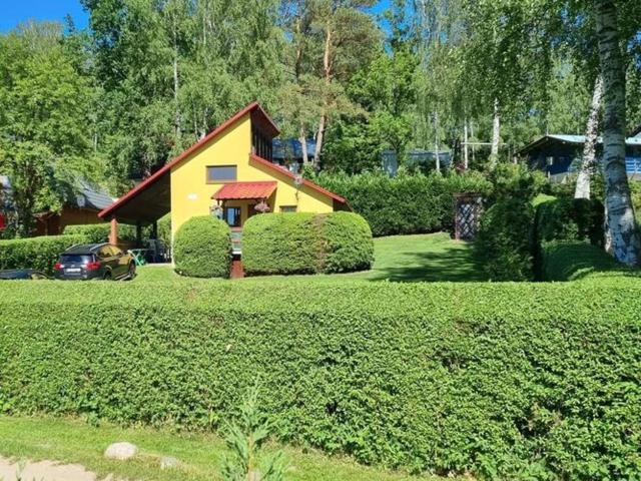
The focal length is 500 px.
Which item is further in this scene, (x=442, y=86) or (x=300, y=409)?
(x=442, y=86)

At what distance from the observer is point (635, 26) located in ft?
31.6

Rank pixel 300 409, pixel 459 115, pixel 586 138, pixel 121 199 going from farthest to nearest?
pixel 459 115
pixel 121 199
pixel 586 138
pixel 300 409

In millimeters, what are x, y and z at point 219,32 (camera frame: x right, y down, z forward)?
(-6373, -13159, 31750)

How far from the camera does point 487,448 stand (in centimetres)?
439

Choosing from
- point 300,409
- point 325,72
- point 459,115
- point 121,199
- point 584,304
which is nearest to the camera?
point 584,304

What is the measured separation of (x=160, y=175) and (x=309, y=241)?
9536mm

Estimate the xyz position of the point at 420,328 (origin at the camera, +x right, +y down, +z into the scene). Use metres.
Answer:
(0.91, 0.80, 4.57)

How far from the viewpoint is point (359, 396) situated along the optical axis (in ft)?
15.6

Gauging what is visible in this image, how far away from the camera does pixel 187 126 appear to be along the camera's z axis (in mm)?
33344

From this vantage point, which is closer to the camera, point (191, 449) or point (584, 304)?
point (584, 304)

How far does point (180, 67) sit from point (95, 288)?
29213 mm

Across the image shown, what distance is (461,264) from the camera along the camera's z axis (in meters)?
16.9

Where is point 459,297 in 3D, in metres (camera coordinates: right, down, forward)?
(1.28, 0.52, 4.61)

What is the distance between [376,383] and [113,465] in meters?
2.50

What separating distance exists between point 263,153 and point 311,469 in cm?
2370

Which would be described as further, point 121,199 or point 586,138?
point 121,199

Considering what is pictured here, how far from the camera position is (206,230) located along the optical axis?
1698 centimetres

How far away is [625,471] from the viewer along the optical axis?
13.1 ft

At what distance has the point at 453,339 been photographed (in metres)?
4.46

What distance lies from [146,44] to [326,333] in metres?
34.3

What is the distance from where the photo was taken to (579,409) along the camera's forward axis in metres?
4.13

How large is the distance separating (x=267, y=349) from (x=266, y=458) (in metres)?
3.12
